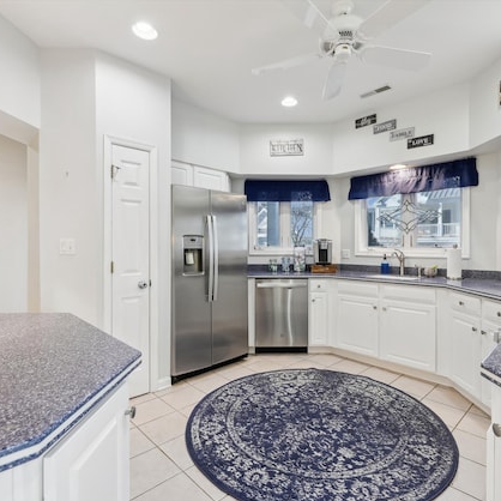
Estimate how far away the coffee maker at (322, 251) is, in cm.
401.2
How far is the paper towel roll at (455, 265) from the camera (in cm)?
310.0
